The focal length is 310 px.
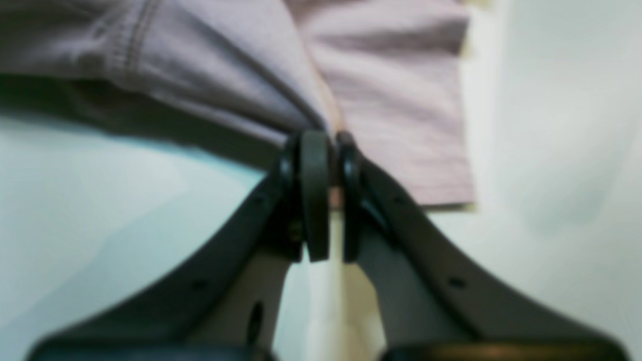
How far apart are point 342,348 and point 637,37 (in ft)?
0.80

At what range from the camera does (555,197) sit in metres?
0.16

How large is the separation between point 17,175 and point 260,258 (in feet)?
0.49

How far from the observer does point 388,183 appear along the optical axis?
9.0 cm

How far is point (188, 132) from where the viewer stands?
0.15m

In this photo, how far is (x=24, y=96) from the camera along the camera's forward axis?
15.2 cm

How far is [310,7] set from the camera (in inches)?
5.63

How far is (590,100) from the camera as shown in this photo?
16.5 centimetres

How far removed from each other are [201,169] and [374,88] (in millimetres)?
93

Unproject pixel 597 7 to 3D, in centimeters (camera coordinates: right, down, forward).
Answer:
(16.4, -10.3, 17.3)

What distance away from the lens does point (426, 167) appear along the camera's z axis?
142 mm

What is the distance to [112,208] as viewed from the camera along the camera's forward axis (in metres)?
0.15

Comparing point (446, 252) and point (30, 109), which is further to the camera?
point (30, 109)

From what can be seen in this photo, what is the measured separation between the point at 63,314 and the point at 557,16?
0.975ft

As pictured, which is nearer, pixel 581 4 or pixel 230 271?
pixel 230 271

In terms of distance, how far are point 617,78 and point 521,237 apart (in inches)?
4.41

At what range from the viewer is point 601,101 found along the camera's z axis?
165mm

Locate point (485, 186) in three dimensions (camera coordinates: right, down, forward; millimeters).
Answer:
(83, 3, 153)

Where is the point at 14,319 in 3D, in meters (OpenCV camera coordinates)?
(-0.138, 0.062, 0.140)

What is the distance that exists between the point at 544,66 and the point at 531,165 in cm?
5.7
